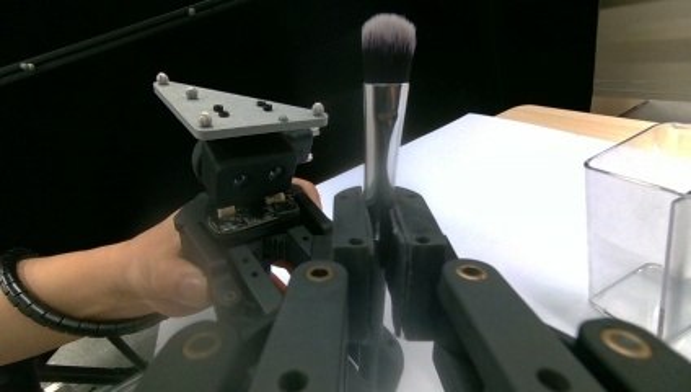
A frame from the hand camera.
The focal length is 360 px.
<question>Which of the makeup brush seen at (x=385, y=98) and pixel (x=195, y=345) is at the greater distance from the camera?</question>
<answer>My answer is the makeup brush seen at (x=385, y=98).</answer>
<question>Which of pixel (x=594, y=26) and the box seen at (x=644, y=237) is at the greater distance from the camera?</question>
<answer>My answer is pixel (x=594, y=26).</answer>
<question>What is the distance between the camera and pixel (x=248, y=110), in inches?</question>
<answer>Estimated at 7.0in.</answer>
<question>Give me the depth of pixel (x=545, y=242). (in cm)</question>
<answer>It's roughly 28.1cm from the lens.</answer>
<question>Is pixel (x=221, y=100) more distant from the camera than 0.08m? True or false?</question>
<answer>true</answer>
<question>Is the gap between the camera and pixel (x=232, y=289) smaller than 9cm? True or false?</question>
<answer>false</answer>
